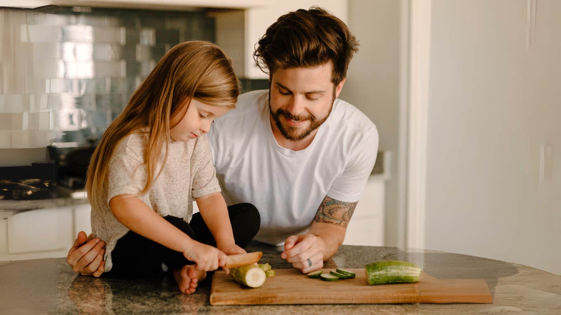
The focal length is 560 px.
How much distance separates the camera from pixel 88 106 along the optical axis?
2.71 m

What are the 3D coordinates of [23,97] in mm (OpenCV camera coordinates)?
(-1126, -264, 2455)

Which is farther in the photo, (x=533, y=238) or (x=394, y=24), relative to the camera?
(x=394, y=24)

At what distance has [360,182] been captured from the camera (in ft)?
6.29

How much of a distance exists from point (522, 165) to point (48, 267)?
205 centimetres

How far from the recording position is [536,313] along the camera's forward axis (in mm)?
1270

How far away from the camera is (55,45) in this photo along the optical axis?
2.55 m

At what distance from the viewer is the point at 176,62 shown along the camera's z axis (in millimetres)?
1457

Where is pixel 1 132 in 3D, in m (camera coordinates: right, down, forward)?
(-1.21, -0.11, 2.44)

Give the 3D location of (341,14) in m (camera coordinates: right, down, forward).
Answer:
(0.37, -0.86, 3.38)

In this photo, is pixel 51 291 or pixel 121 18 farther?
pixel 121 18

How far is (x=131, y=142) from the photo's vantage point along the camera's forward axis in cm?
138

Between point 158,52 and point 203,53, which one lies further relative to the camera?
point 158,52

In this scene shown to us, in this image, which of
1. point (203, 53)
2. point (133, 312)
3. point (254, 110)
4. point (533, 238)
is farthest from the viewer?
point (533, 238)

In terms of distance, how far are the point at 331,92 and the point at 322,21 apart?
9.0 inches

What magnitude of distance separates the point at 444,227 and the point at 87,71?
2031mm

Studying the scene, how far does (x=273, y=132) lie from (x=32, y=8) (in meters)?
1.35

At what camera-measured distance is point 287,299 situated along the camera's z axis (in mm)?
1312

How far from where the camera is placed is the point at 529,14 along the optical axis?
8.22 ft

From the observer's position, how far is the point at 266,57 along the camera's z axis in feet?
5.70

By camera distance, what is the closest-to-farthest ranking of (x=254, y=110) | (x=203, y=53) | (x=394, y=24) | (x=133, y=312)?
(x=133, y=312) → (x=203, y=53) → (x=254, y=110) → (x=394, y=24)

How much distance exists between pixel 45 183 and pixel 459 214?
2059 mm

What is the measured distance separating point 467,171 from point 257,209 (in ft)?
5.04
